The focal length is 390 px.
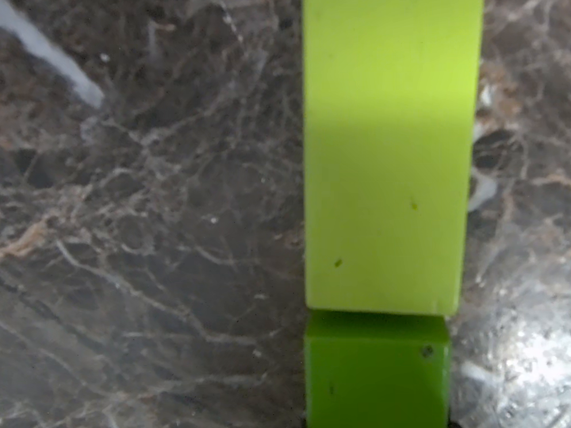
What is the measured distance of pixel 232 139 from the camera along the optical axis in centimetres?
8.9

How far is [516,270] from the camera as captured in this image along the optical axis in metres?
0.077

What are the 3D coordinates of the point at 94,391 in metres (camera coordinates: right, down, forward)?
(-0.048, 0.044, 0.113)

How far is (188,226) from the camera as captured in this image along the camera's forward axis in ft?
0.315

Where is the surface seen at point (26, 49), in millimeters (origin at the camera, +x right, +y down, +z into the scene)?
(-54, -33, 97)

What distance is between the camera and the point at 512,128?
72mm

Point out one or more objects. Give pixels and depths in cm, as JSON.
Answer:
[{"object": "dark green block", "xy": [375, 365], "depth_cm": 7.4}]

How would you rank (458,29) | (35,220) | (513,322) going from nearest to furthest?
(458,29), (513,322), (35,220)

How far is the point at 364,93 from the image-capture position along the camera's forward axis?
0.216ft

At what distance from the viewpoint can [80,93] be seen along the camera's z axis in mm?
96

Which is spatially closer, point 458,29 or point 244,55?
point 458,29

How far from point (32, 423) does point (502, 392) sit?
0.124 m

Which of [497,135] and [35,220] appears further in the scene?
[35,220]

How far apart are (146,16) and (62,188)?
0.042 meters

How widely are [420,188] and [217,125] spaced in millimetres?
46

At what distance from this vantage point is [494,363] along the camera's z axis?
8.2 centimetres

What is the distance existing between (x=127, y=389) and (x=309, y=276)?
6.4 centimetres

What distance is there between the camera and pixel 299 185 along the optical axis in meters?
0.087
